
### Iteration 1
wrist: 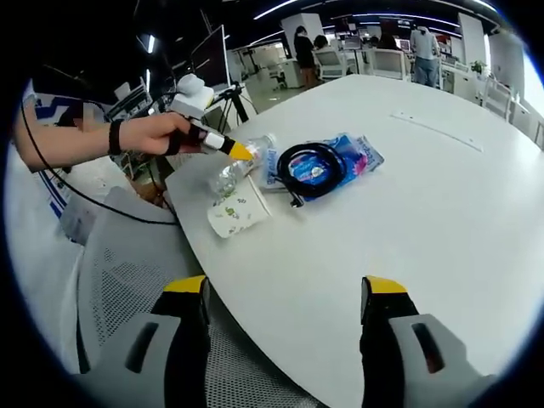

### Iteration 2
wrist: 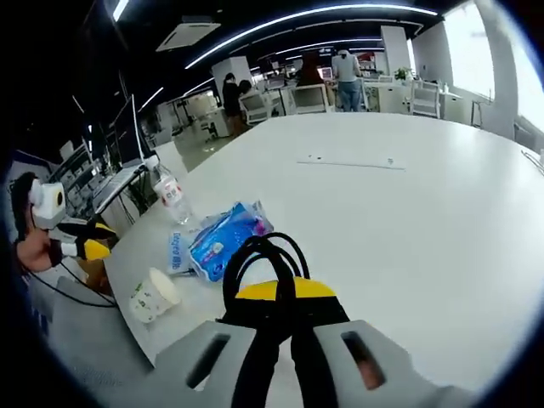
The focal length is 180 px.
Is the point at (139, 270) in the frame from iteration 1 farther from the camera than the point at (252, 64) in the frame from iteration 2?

no

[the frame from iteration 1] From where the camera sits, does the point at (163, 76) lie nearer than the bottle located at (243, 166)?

no

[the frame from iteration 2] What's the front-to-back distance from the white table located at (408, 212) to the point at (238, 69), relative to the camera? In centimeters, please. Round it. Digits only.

326

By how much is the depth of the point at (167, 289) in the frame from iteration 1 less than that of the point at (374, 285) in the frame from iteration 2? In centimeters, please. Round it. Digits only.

11

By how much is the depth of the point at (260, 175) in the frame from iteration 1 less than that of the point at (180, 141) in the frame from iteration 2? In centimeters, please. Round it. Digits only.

384

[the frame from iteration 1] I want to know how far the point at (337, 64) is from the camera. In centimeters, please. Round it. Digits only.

210

